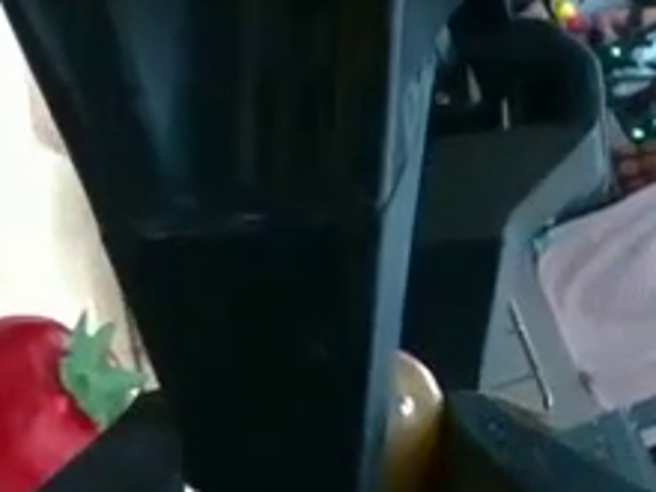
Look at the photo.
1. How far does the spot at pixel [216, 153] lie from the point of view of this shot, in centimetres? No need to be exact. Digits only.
9
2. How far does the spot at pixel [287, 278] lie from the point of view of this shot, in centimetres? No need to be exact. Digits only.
9
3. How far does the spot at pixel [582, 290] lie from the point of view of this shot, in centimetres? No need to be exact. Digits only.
454
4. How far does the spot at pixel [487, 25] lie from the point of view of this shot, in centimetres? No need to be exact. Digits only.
18
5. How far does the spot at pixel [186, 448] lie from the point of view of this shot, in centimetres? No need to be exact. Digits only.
9
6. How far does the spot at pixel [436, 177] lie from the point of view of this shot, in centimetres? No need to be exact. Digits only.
16
